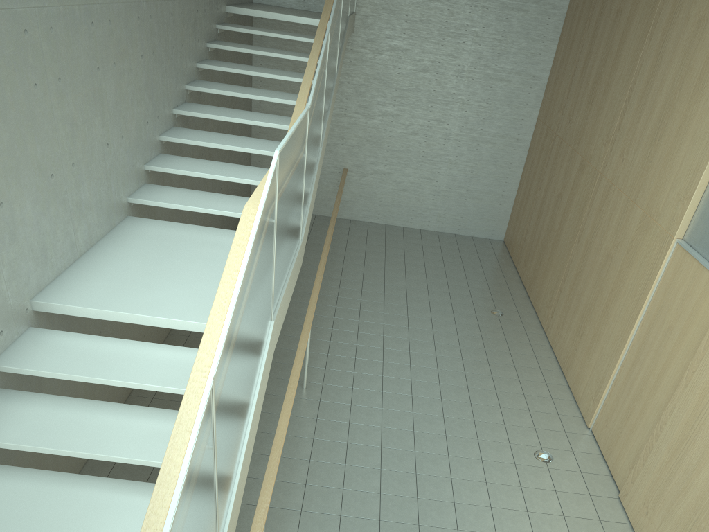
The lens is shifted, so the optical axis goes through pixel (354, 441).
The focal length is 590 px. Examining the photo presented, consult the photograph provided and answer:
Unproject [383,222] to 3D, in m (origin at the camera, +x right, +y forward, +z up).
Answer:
(0.53, 10.81, 4.04)

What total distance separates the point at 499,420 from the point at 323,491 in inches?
87.8

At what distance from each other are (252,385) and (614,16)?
696 centimetres

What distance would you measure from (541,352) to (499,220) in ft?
14.1

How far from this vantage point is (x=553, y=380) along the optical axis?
699 cm

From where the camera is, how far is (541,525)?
16.4 ft

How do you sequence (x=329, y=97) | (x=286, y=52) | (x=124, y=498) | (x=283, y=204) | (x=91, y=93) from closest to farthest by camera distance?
(x=124, y=498) → (x=283, y=204) → (x=91, y=93) → (x=329, y=97) → (x=286, y=52)

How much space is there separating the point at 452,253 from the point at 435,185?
1358mm

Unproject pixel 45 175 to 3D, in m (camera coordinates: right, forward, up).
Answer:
(-1.98, 3.76, 1.70)

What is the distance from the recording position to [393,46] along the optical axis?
9.16 metres

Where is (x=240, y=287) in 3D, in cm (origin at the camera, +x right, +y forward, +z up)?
(-50, 256, 67)

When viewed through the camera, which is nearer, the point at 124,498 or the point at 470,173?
the point at 124,498

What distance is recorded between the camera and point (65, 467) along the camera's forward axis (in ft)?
15.0

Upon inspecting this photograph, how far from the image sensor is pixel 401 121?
979 cm

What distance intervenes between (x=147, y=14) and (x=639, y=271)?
195 inches

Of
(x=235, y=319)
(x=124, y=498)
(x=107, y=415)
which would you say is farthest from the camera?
(x=107, y=415)

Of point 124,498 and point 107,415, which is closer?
point 124,498

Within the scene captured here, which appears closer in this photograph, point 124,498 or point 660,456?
point 124,498

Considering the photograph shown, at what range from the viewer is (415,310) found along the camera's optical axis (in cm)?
806

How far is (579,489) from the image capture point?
17.8 feet

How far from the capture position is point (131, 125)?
4.99 metres

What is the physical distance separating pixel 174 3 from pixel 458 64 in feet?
17.2

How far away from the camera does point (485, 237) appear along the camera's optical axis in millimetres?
10898
